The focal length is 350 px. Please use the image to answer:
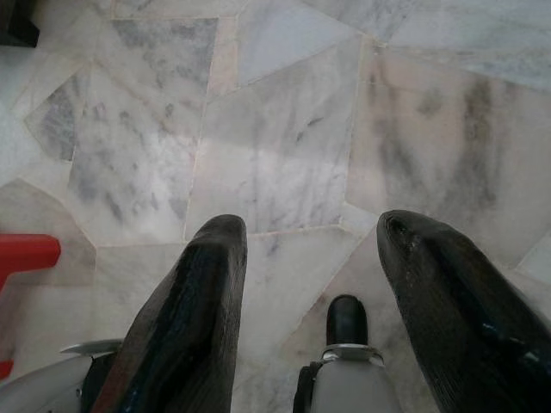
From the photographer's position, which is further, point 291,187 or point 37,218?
point 37,218

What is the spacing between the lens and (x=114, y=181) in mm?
784

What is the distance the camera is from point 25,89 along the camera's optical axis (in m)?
0.877

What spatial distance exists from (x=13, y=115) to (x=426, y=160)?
986 mm

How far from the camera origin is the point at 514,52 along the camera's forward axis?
647 millimetres

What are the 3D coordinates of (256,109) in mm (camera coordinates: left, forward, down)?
(39, 730, -200)

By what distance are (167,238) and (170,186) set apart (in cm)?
11.3

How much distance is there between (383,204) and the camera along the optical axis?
65.7cm

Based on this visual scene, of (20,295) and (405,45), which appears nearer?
(405,45)

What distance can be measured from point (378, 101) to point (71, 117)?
0.710 metres

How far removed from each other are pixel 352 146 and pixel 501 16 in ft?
1.226

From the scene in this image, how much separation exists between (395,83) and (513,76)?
8.34 inches

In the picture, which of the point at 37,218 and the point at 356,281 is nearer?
the point at 356,281

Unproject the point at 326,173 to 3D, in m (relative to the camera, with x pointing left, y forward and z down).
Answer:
(-0.101, 0.685, -0.062)

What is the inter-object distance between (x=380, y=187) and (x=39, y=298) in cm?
80.2

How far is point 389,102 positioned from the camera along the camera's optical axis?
2.223 feet

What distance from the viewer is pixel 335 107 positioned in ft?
2.283

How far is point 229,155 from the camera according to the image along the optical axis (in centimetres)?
73.1

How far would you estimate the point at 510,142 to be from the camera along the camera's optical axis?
0.635 m

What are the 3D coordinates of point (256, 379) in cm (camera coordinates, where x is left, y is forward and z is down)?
(3.5, 66.5, 33.4)

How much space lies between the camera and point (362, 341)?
61.0 centimetres
